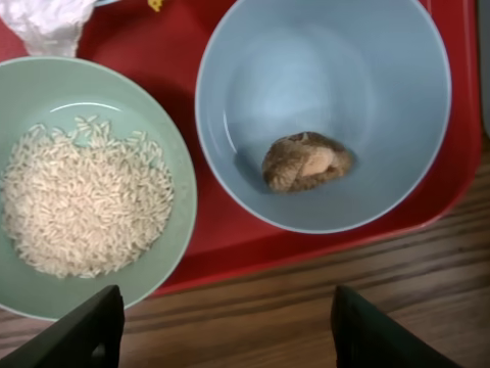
Would tapping the red serving tray near (149, 44) from the right move it closer to the middle of the image?
Options: yes | no
Answer: no
Is the claim 'the white tissue near (44, 20) is not on the right side of the photo' correct?
Options: no | yes
Answer: yes
